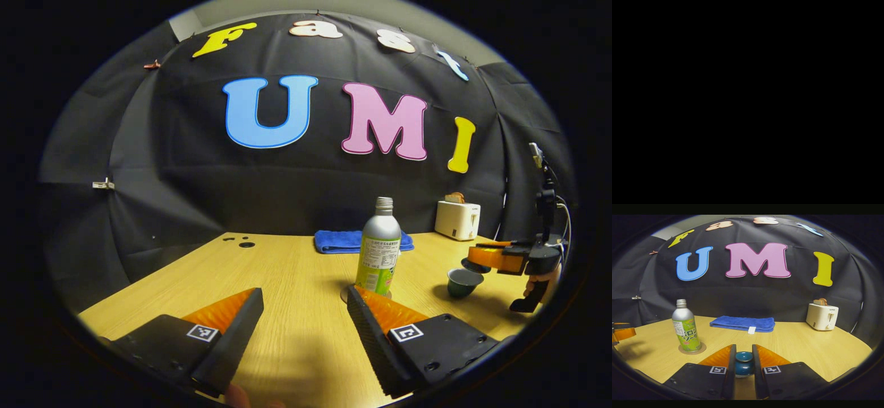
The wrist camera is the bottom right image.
> Along the viewing direction, how far away is the round brown coaster seen at (702, 349), in cm?
23.5
> What distance is the point at (776, 291) from the camera at, in cm?
51.9
> Which is nearest the camera out of the dark blue ceramic teacup lid seen at (744, 363) and the point at (809, 323)?
dark blue ceramic teacup lid seen at (744, 363)
